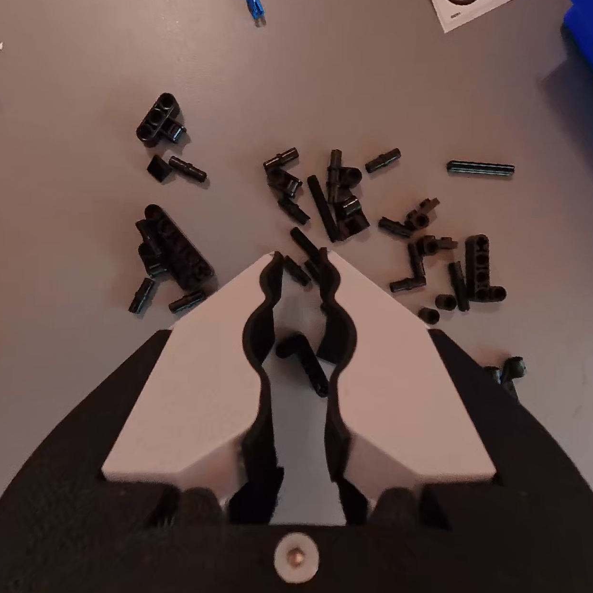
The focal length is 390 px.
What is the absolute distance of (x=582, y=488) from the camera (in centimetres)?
6.2

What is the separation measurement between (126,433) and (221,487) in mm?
20

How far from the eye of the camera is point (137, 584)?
48mm

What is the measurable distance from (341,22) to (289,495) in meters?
0.219

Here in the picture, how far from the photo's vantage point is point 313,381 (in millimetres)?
176

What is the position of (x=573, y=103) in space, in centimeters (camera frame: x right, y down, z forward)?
(13.3, -9.3, 18.2)

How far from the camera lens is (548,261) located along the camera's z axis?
0.186m

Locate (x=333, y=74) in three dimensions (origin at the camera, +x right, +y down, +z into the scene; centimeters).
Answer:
(1.7, -10.1, 17.4)

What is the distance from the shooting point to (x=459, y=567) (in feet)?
0.160

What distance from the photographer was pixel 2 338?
170 millimetres

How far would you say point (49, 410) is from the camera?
17.3cm

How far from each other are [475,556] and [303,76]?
18.2cm

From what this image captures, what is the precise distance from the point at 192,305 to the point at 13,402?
89 mm

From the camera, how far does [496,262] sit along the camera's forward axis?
0.184 meters

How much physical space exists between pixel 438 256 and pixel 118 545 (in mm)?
167

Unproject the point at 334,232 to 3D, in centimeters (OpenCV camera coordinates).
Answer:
(1.7, -2.9, 17.3)

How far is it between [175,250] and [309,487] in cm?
12.6

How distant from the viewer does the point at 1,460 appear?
0.566 feet
